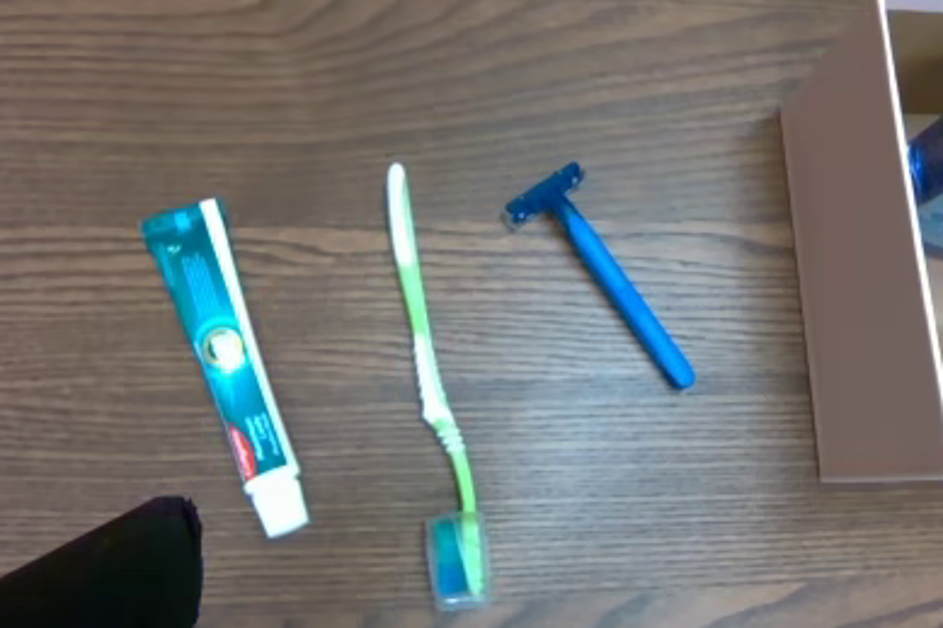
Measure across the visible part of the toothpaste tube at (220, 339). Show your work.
True size ≈ 14.5 cm
Edge pixels: (177, 209), (286, 533)
Size in the image = √((286 − 177)² + (533 − 209)²) = 342 px
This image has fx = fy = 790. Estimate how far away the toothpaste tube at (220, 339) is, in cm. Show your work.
Distance from the camera = focal length × true size ÷ size in the image = 790 × 14.5 ÷ 342 = 33.5 cm
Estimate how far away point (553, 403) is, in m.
0.343
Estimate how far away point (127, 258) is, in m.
0.334
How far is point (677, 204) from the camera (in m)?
0.379
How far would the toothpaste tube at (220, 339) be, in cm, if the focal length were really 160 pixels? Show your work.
Distance from the camera = focal length × true size ÷ size in the image = 160 × 14.5 ÷ 342 = 6.8 cm
